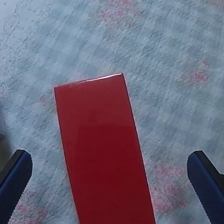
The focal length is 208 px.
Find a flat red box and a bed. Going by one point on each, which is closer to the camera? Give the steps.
Flat red box: at (104, 163), depth ≈ 10.5 cm
Bed: at (175, 1), depth ≈ 18.2 cm
Depths: 10.5 < 18.2
Answer: flat red box
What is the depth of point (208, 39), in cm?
17.2
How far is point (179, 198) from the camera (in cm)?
13.3
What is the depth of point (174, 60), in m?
0.164
